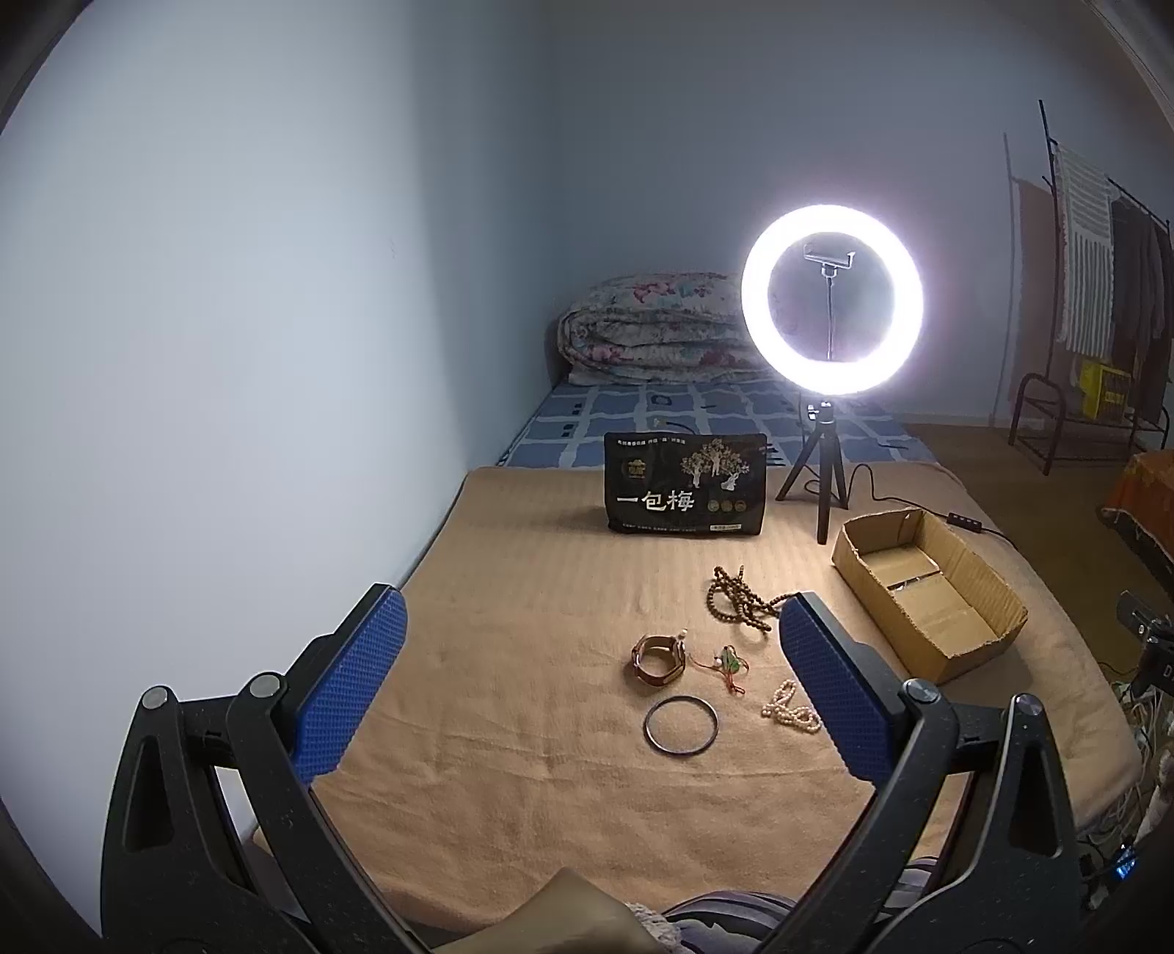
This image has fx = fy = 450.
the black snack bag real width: 5.9 inches
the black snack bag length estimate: 9.3 inches
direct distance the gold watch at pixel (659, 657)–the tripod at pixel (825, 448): 15.4 inches
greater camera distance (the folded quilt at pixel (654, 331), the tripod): the folded quilt
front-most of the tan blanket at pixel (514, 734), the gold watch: the tan blanket
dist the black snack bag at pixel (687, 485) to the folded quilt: 31.9 inches
